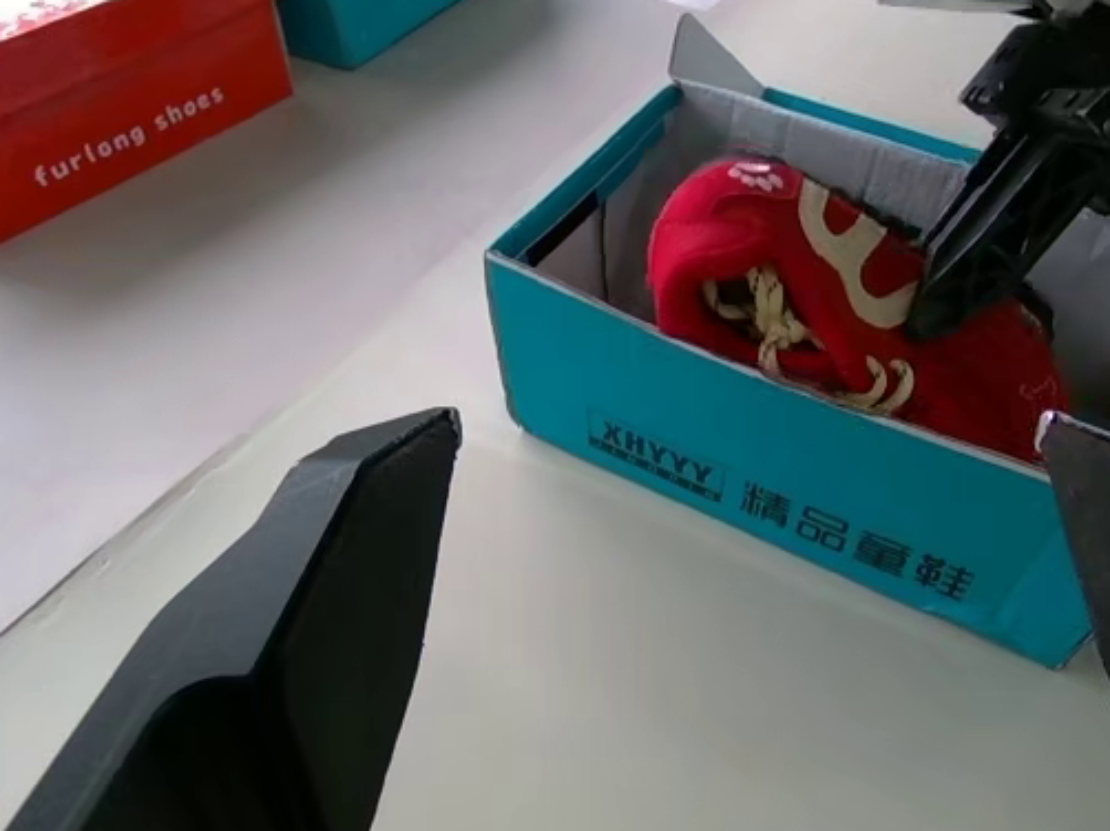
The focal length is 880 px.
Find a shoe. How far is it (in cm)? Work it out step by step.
Pixel: (775, 275)
Opposite edges: (657, 221), (1063, 385)
Apparent span = √((1063 − 657)² + (385 − 221)²) = 438 px
Actual span ≈ 14.6 cm
Distance from the camera = focal length × actual span / apparent span = 880 × 14.6 / 438 = 29.3 cm
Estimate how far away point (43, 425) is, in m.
0.330
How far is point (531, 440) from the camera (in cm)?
33.1
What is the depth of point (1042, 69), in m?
0.247
